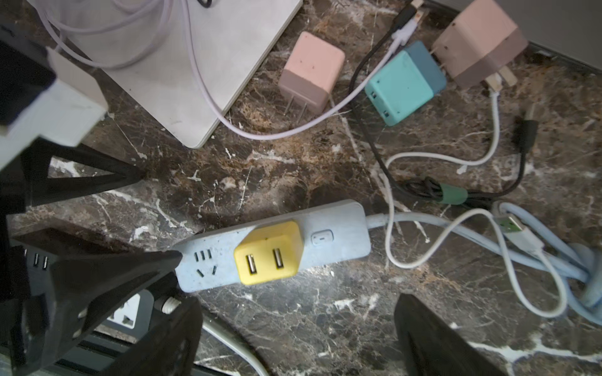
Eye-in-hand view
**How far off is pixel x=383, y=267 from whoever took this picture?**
203 mm.

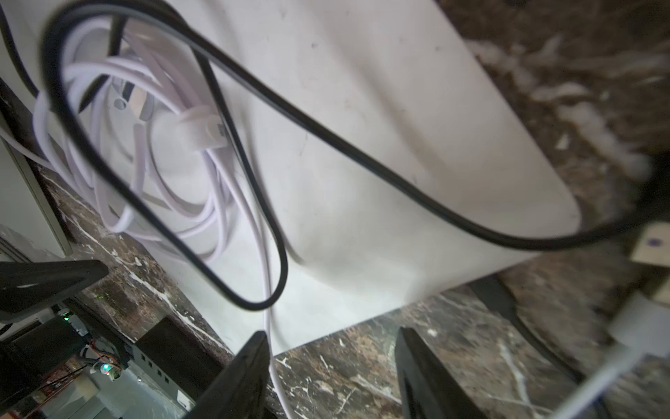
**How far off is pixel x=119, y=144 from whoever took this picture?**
137 mm.

